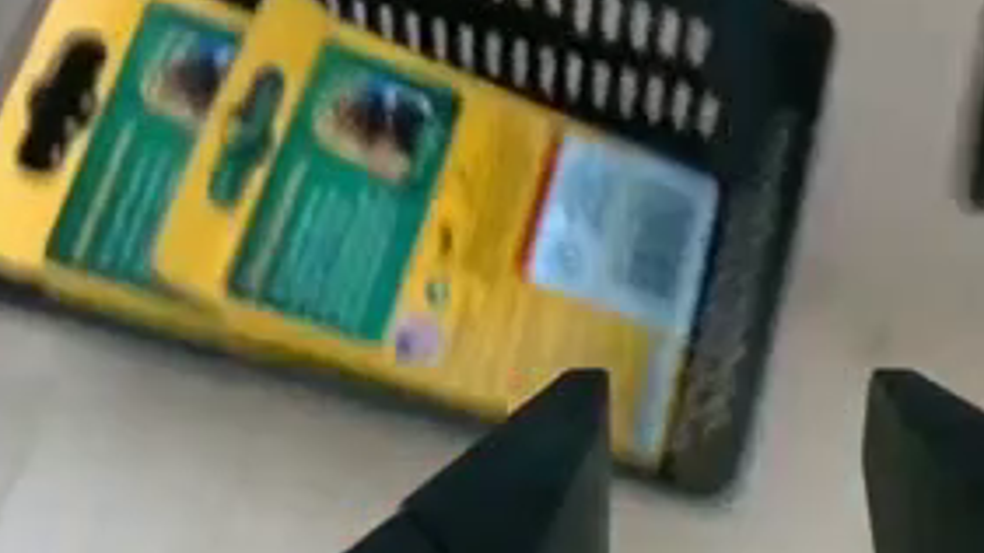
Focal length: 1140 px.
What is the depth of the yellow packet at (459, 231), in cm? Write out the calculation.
Real size ≈ 7.0 cm
Opposite edges: (389, 383), (521, 100)
Size in pixels = √((521 − 389)² + (383 − 100)²) = 312 px
Distance = focal length × real size / size in pixels = 1140 × 7.0 / 312 = 25.6 cm
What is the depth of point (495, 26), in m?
0.254
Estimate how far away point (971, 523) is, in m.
0.079
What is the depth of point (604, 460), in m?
0.092
